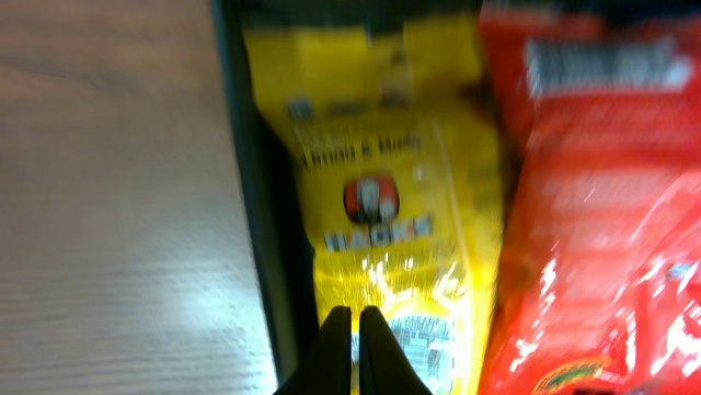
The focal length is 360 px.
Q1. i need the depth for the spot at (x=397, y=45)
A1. 0.124 meters

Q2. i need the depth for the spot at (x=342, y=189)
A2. 0.114 meters

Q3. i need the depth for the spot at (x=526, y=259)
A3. 0.111 meters

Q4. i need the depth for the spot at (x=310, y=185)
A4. 0.114 meters

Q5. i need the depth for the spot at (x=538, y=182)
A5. 0.107 meters

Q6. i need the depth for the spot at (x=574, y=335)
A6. 0.119 meters

